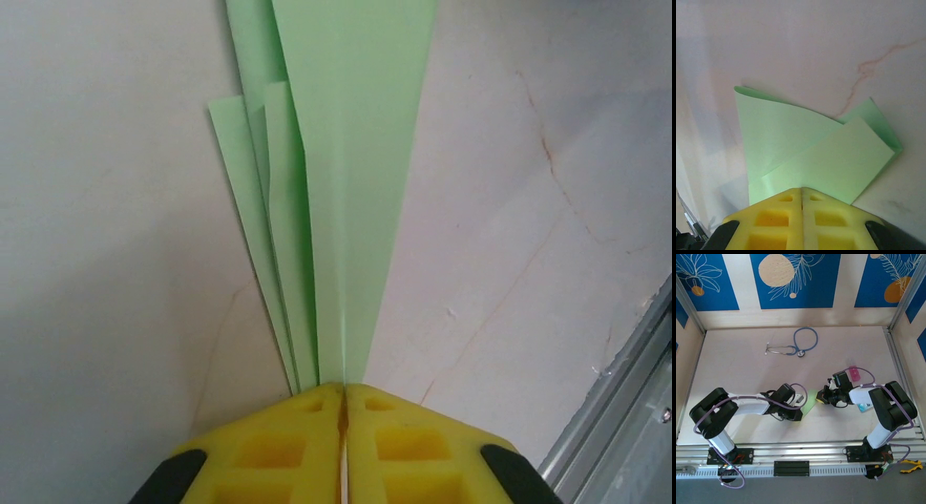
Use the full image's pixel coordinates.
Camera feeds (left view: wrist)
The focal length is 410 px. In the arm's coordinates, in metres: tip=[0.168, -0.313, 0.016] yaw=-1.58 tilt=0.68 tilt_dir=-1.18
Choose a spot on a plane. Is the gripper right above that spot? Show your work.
Plane: at (346, 189)
Going straight down, the gripper lands at: (339, 401)
Error right in the image ≈ 0.003 m
Error up in the image ≈ 0.049 m
Image right, in the arm's axes = (cos(yaw), sin(yaw)) = (cos(-1.58), sin(-1.58)) = (-0.009, -1.000)
Image up, in the arm's axes = (-sin(yaw), cos(yaw)) = (1.000, -0.009)
Move = error right × image right + error up × image up = 0.003 × (-0.009, -1.000) + 0.049 × (1.000, -0.009) = (0.049, -0.003) m
Target = tip + move = (0.168, -0.313) + (0.049, -0.003) = (0.217, -0.316) m
Distance to move = √(0.049² + (-0.003)²) = 0.049 m
Lined up (within 0.02 m)? 0.049 ≥ 0.02, so no
